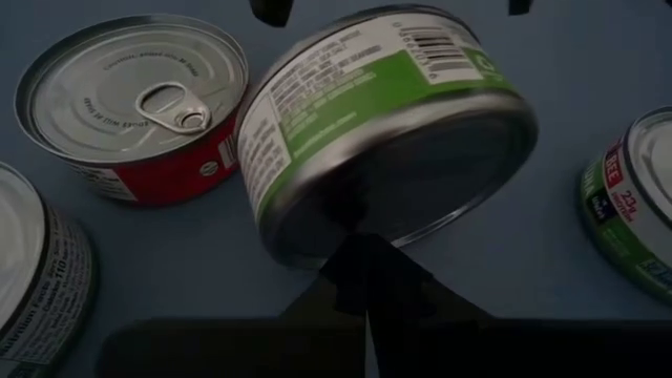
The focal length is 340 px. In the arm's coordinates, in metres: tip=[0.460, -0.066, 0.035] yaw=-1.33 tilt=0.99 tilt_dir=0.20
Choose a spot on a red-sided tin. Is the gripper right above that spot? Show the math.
Red-sided tin: at (129, 93)
Going straight down, the gripper lands at: (369, 251)
Offset right in the picture: about -0.092 m
Offset up in the picture: about 0.060 m
Picture right, in the arm's axes = (cos(yaw), sin(yaw)) = (cos(-1.33), sin(-1.33)) = (0.238, -0.971)
Picture up, in the arm's axes = (-sin(yaw), cos(yaw)) = (0.971, 0.238)
Move = offset right * picture right + offset up * picture up = -0.092 * (0.238, -0.971) + 0.060 * (0.971, 0.238) = (0.036, 0.104) m
Goal = tip + move = (0.460, -0.066) + (0.036, 0.104) = (0.496, 0.038) m
Distance to move = sqrt(0.036^2 + 0.104^2) = 0.110 m
Lined up (within 0.02 m)? 0.110 >= 0.02, so no
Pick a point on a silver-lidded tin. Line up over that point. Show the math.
Silver-lidded tin: at (385, 126)
Going straight down, the gripper lands at: (369, 251)
Offset right in the picture: about -0.004 m
Offset up in the picture: about -0.001 m
Picture right, in the arm's axes = (cos(yaw), sin(yaw)) = (cos(-1.33), sin(-1.33)) = (0.238, -0.971)
Picture up, in the arm's axes = (-sin(yaw), cos(yaw)) = (0.971, 0.238)
Move = offset right * picture right + offset up * picture up = -0.004 * (0.238, -0.971) + (-0.001) * (0.971, 0.238) = (-0.002, 0.004) m
Goal = tip + move = (0.460, -0.066) + (-0.002, 0.004) = (0.458, -0.062) m
Distance to move = sqrt((-0.002)^2 + 0.004^2) = 0.004 m
Lined up already (within 0.02 m)? 0.004 < 0.02, so yes
